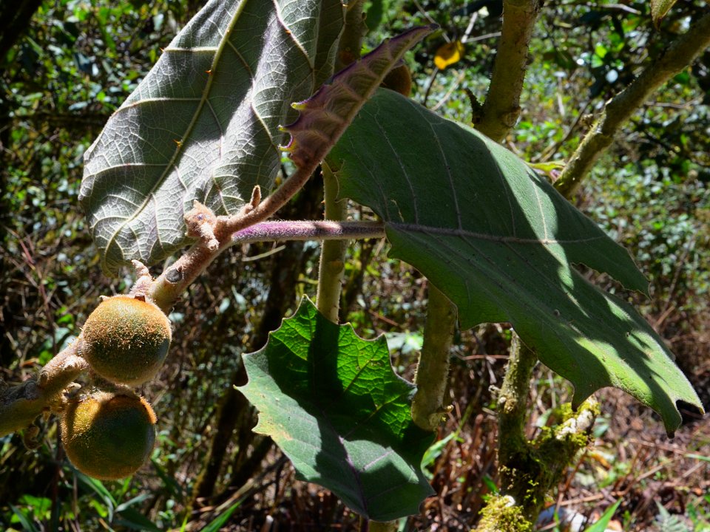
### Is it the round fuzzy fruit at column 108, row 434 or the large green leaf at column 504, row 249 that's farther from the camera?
Comparing the large green leaf at column 504, row 249 and the round fuzzy fruit at column 108, row 434, the more distant object is the large green leaf.

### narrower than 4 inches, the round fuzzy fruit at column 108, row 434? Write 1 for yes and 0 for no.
1

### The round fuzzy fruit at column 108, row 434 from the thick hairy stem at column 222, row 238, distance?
Measured in 3D, the distance from the round fuzzy fruit at column 108, row 434 to the thick hairy stem at column 222, row 238 is 4.4 inches.

